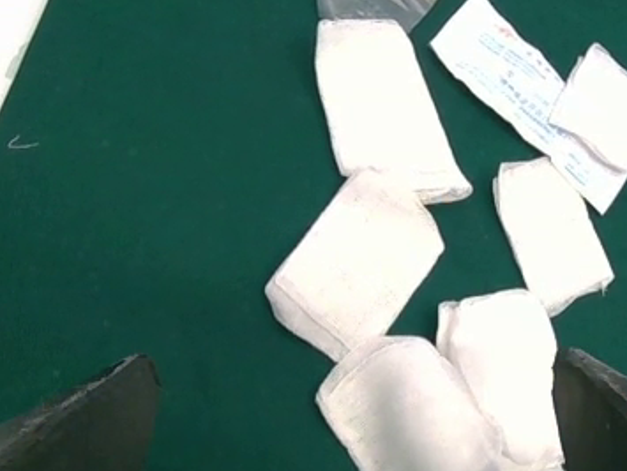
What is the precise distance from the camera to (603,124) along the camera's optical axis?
1.065ft

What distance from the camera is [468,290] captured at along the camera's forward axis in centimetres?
27.8

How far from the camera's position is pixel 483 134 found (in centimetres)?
30.9

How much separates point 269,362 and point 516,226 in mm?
125

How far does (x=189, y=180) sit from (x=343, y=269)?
0.065 m

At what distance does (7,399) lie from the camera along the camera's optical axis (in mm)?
216

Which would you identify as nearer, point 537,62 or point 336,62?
point 336,62

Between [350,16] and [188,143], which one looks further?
[350,16]

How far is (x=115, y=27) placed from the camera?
271mm

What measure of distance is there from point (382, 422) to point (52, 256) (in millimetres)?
123

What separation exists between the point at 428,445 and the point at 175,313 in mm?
96

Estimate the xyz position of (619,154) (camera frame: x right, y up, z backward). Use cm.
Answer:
(15.0, 4.0, -32.3)

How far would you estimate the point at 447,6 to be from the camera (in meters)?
0.330

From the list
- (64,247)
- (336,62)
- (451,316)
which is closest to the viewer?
(64,247)

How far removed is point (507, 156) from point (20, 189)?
0.199 metres

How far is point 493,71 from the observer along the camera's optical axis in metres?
0.322

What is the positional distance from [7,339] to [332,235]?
0.373 ft

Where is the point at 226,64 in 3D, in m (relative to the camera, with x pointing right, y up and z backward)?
(-0.033, 0.068, -0.280)

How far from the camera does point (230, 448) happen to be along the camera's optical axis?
22.8cm

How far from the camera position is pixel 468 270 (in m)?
0.281

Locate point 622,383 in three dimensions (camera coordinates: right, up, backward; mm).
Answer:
(55, -26, -116)

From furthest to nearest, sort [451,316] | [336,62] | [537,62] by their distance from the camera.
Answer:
1. [537,62]
2. [336,62]
3. [451,316]

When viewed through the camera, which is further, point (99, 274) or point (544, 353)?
point (544, 353)
